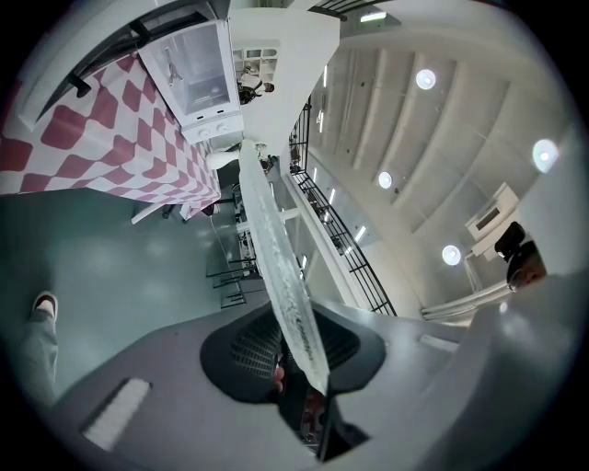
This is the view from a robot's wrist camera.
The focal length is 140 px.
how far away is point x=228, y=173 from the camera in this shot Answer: 165 centimetres
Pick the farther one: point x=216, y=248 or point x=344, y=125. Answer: point x=344, y=125
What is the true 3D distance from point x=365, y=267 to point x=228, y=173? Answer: 409 centimetres
